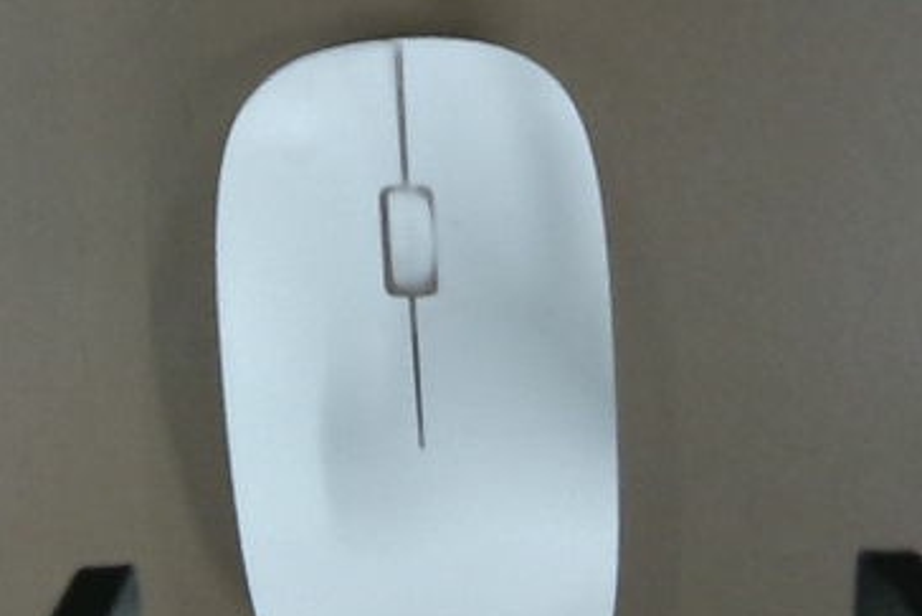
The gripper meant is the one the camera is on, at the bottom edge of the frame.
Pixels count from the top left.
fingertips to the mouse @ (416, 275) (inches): 2
